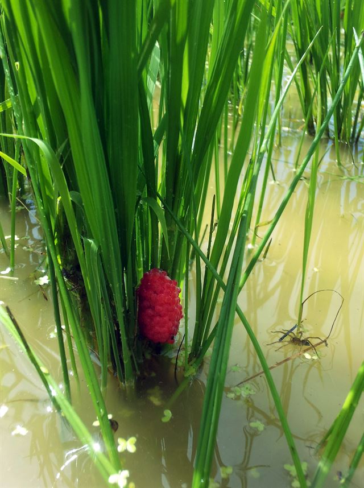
Input: What distance is the thin green stalk near x=309, y=210 from the camera at? A rough figure will do.
Output: approx. 18 inches
Input: Would the surface at x=237, y=401 be more than 10 inches from the camera in this shot? Write 1 for yes and 0 for no.
Output: 1
Input: Work out how far the surface at x=104, y=125 is from the camera's viewpoint. A rough figure will do.
Output: approx. 15 inches
Input: Compare the surface at x=323, y=292 with the surface at x=20, y=367: which one is closer to the camera?
Output: the surface at x=20, y=367
Input: Now find how far the thin green stalk near x=309, y=210 is from the surface at x=323, y=292. A rough figure will do.
Output: approx. 5 inches
Input: What's the spatial distance between the surface at x=20, y=367 and the surface at x=237, y=401? A rough figure will do.
Output: approx. 6 inches
